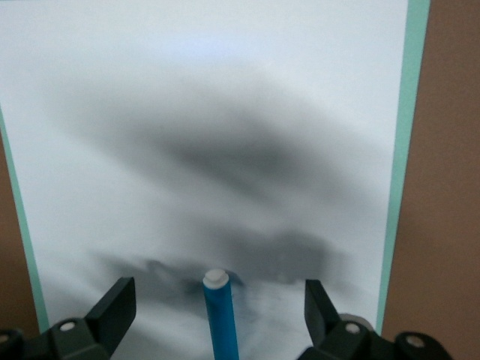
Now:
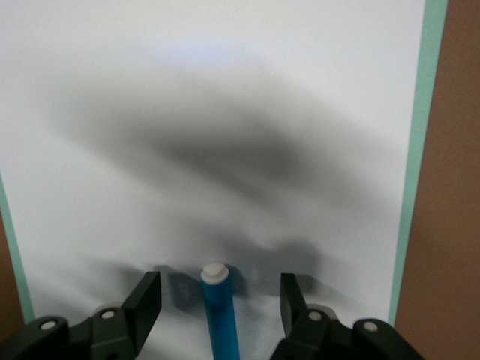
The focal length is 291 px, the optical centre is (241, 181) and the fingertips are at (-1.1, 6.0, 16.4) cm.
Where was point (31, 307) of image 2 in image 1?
[42, 297]
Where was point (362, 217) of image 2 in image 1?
[353, 213]
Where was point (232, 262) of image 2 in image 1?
[232, 258]
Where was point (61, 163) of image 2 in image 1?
[70, 162]
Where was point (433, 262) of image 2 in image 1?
[421, 253]
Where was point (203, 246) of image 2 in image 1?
[205, 240]
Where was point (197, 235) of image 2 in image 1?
[199, 232]
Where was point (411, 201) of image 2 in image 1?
[398, 197]
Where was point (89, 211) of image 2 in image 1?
[97, 208]
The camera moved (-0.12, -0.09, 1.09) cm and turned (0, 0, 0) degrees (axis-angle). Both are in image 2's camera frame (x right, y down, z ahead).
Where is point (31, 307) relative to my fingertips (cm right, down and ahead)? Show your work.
Same point in image 1: (42, 297)
Lens distortion: small
With the camera's turn undone = (42, 297) rotated by (0, 0, 0) degrees = (42, 297)
Shift in x = 42 − 31 = 11 px
Pixels from centre = 42 − 241 = -199 px
Depth = (focal length × move right − pixels from centre × move ahead) ÷ shift = (291 × (-0.12) − (-199) × 1.09) ÷ 11 = (-34.92 − (-216.91)) ÷ 11 = 181.99 ÷ 11 = 16.5 cm
Right of the camera ≈ -12.1 cm
Down from the camera ≈ 7.2 cm
From the fingertips = (right, down, depth) − fingertips = (-12.1, 7.2, 16.5) − (-1.1, 6.0, 16.4) = (-11.0, 1.2, 0.1) cm
Between the fingers? no
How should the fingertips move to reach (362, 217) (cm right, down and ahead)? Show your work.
Same point in image 1: (353, 213)
Lens distortion: small
With the camera's turn undone = (353, 213) rotated by (0, 0, 0) degrees = (353, 213)
Shift in x = 353 − 362 = -9 px, too small to triangulate
Estimated depth ≈ 15.3 cm
Right of the camera = (x − centre x) × depth ÷ focal length = (362 − 241) × 15.3 ÷ 291 = 6.4 cm
Down from the camera = (y − centre y) × depth ÷ focal length = (217 − 181) × 15.3 ÷ 291 = 1.9 cm
From the fingertips = (right, down, depth) − fingertips = (6.4, 1.9, 15.3) − (-1.1, 6.0, 16.4) = (7.5, -4.1, -1.1) cm
Between the fingers? no
